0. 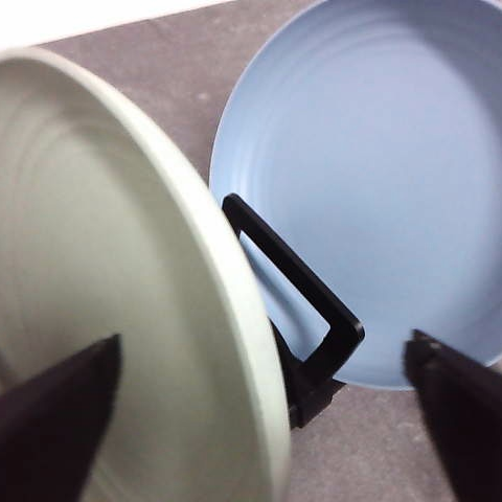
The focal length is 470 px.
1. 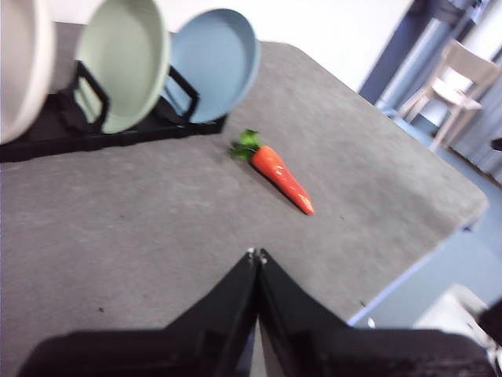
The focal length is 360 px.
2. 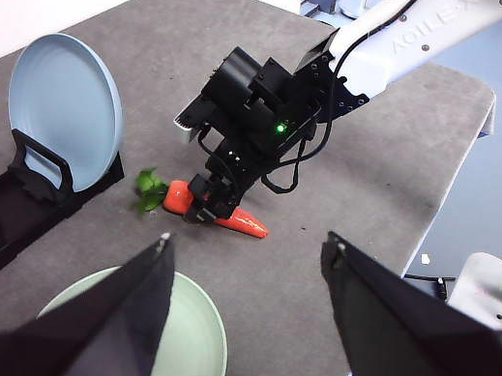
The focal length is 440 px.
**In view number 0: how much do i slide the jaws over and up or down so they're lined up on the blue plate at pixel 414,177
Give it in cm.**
Right by 8.0 cm; up by 2.0 cm

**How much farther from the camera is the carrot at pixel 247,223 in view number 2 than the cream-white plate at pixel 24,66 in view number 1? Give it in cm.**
15.0 cm

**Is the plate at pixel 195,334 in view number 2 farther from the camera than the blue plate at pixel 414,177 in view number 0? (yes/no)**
Yes

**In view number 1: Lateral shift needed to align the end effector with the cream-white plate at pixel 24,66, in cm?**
Left by 26.0 cm

